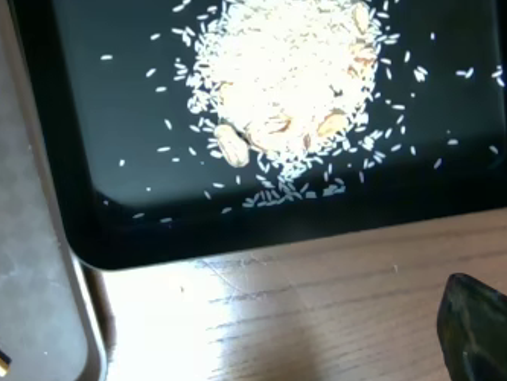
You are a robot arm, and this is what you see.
Q: In this image, how far are the gripper's fingertips from the black tray at x=117, y=46?
A. 641 mm B. 215 mm C. 371 mm D. 1106 mm
A: B
